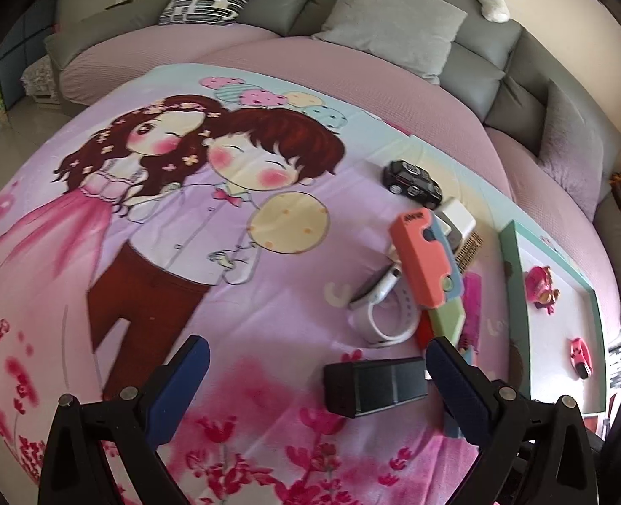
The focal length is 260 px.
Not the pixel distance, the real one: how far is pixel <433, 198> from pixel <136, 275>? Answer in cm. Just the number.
28.0
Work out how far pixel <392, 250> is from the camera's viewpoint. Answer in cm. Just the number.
20.6
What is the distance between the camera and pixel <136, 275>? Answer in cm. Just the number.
15.1
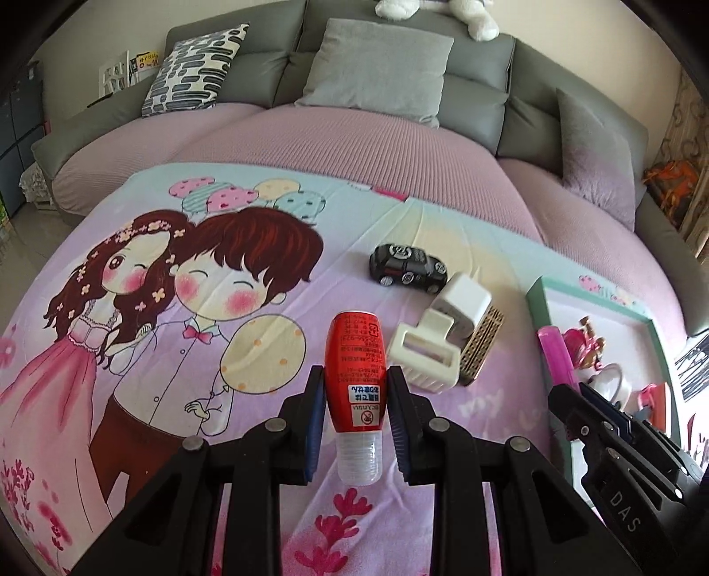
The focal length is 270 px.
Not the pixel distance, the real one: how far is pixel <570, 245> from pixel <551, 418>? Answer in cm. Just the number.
39.9
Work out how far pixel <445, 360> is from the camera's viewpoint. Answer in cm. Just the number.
18.3
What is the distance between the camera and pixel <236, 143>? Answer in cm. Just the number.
42.7
